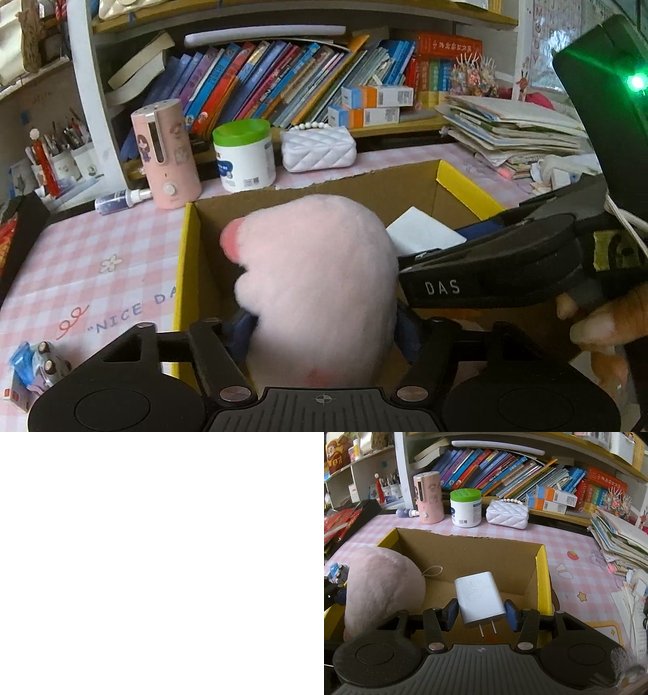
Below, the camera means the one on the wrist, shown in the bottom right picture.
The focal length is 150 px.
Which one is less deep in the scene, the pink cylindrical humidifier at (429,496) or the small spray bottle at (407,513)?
The pink cylindrical humidifier
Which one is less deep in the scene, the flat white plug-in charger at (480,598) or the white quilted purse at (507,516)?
The flat white plug-in charger
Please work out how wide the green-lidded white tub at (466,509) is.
9.2 centimetres
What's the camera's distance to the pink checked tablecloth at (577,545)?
40.9 centimetres
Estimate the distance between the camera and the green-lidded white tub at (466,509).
40.4 centimetres
